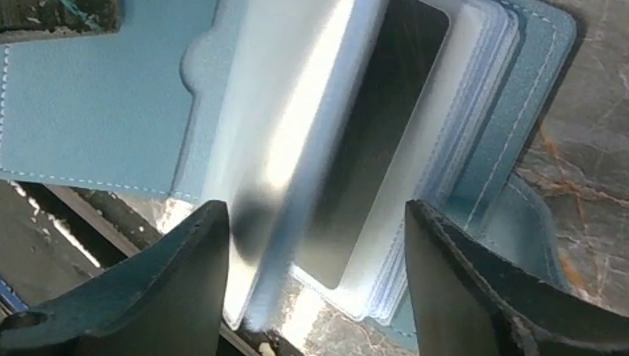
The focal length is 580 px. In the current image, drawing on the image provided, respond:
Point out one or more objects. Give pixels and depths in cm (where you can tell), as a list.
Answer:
- black credit card (380, 128): 14.3 cm
- fanned clear sleeves (312, 226)

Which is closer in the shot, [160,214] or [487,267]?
[487,267]

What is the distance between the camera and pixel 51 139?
0.174 m

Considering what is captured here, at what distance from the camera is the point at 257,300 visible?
0.470 ft

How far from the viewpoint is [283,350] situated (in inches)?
8.37

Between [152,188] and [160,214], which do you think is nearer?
[152,188]

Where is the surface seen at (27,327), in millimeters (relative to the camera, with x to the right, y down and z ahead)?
(-35, 18, 70)

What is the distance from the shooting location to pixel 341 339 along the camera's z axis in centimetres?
19.1

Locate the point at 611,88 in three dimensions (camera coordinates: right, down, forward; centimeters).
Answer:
(6.8, -2.1, 13.0)

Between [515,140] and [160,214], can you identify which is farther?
[160,214]

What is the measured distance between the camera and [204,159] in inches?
7.24

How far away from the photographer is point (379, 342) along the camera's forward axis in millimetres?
184

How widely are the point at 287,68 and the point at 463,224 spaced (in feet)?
0.198

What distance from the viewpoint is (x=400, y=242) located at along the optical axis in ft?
0.506

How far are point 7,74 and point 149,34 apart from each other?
0.042 meters

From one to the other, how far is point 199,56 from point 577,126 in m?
0.107

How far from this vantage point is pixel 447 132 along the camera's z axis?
137 millimetres

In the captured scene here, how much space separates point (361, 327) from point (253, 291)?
0.185 ft
